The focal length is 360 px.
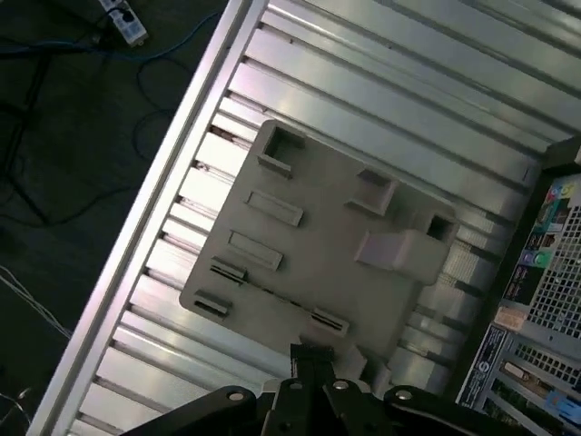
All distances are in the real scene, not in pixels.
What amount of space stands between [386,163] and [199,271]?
0.219 m

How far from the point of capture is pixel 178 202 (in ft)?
1.214

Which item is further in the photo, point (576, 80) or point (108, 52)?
point (108, 52)

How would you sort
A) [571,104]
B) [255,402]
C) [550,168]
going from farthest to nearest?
[571,104] → [550,168] → [255,402]

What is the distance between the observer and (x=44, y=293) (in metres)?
1.178

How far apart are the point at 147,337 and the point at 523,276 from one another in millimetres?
373

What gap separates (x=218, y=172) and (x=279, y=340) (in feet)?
0.593

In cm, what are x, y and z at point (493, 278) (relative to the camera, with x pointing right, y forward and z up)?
(20.3, 35.5, -5.6)

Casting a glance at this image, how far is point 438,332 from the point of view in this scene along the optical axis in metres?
0.369

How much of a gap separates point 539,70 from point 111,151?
3.888 ft

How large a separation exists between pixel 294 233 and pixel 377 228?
0.083 m

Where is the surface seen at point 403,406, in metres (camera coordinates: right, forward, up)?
(0.033, 0.105, -0.054)

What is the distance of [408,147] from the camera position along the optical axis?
1.216ft

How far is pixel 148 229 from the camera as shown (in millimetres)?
361

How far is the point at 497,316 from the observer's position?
1.141ft

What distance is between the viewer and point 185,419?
0.095 meters

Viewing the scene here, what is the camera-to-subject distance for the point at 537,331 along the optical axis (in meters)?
0.293

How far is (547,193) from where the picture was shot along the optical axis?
1.158ft

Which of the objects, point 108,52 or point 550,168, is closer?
point 550,168

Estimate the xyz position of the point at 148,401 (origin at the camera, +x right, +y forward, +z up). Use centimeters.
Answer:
(-14.3, 35.9, -18.0)

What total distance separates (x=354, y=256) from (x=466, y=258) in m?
0.119

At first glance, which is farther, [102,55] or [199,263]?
[102,55]

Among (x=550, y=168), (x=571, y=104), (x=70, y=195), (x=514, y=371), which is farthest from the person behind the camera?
(x=70, y=195)
